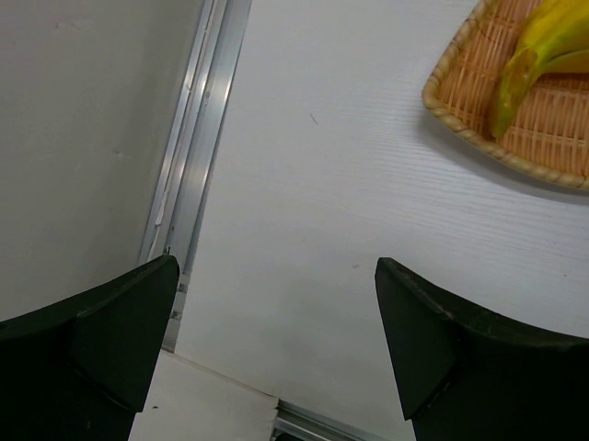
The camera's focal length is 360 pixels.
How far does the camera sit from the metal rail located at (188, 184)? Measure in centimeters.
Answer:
38 centimeters
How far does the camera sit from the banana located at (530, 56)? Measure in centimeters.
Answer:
21 centimeters
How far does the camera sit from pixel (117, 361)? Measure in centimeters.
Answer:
10 centimeters
